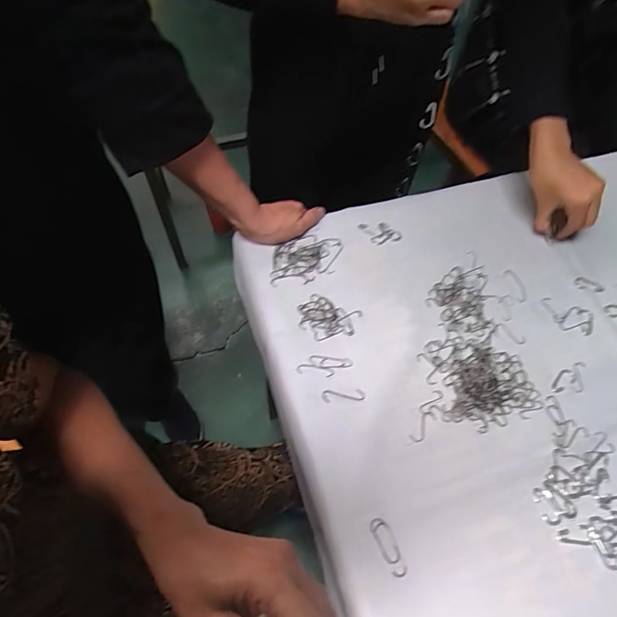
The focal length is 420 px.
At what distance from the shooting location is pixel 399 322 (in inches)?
20.84

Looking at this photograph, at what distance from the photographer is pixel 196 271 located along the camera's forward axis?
1431 millimetres

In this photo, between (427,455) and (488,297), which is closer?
(427,455)

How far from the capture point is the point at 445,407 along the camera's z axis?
1.555 ft

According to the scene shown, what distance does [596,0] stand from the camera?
68.7cm

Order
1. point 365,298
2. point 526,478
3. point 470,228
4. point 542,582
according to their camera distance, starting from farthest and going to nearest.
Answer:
1. point 470,228
2. point 365,298
3. point 526,478
4. point 542,582

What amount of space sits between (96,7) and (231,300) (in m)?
1.115

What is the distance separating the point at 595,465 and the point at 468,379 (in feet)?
0.504

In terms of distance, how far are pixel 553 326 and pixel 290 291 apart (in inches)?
13.20

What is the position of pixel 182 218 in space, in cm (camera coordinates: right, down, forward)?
(-48.8, -34.1, 164.5)

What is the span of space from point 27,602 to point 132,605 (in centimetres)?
14.0

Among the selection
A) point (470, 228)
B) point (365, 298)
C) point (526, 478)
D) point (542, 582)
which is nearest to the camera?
point (542, 582)

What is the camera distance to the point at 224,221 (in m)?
1.566

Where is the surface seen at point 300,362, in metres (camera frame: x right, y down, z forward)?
(-0.009, 0.064, 0.489)

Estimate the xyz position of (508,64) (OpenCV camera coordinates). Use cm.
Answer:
(37.0, -45.0, 83.0)

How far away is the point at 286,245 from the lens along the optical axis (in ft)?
1.884

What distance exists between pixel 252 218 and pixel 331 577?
41.8 centimetres

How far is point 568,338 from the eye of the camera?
533 mm

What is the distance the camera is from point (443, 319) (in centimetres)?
53.5

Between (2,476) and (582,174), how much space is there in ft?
2.205

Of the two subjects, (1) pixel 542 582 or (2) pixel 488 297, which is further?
(2) pixel 488 297

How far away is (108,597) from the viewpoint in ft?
1.288

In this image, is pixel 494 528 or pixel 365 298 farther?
pixel 365 298
